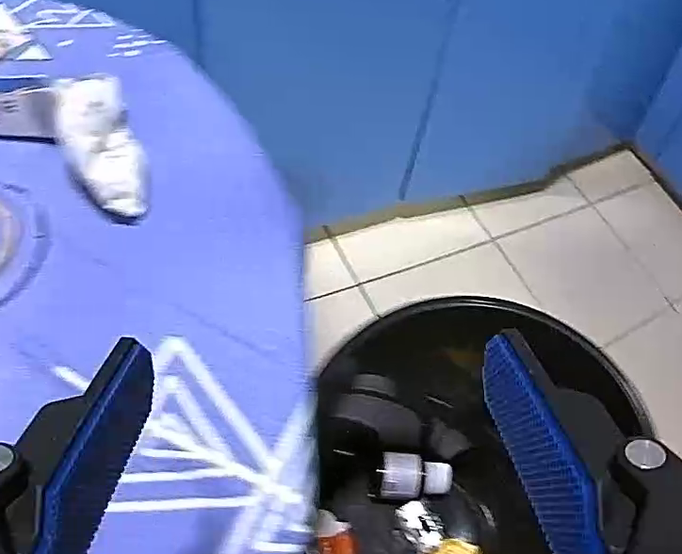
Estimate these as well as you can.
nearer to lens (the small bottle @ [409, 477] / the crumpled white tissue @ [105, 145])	the crumpled white tissue
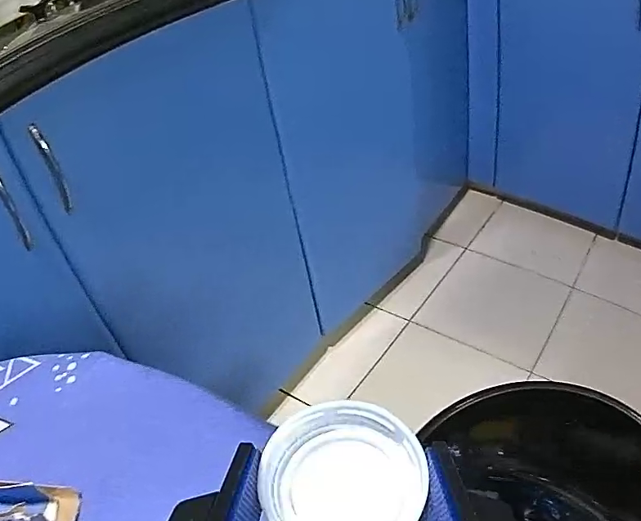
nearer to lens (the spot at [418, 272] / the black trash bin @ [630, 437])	the black trash bin @ [630, 437]
